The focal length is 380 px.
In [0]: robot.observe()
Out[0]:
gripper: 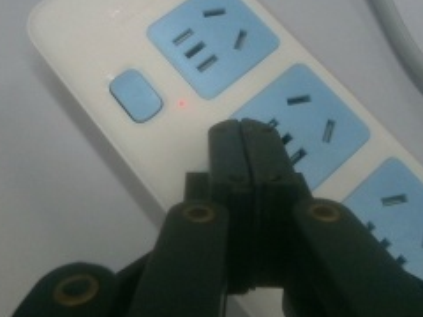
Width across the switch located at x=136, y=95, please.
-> 1.1cm
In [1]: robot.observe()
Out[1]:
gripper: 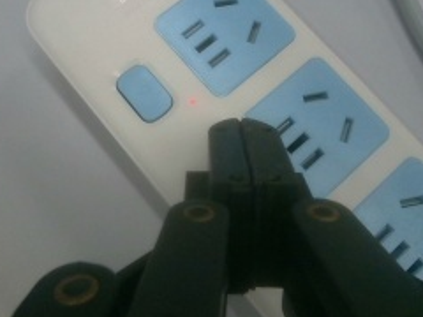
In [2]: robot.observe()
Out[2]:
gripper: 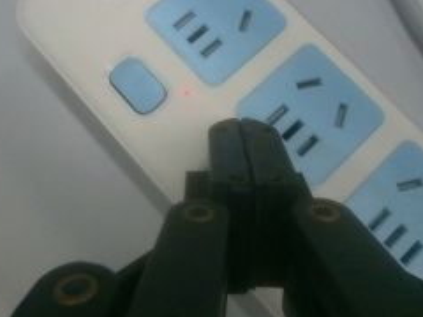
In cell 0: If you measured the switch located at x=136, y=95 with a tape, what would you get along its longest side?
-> 1.8cm
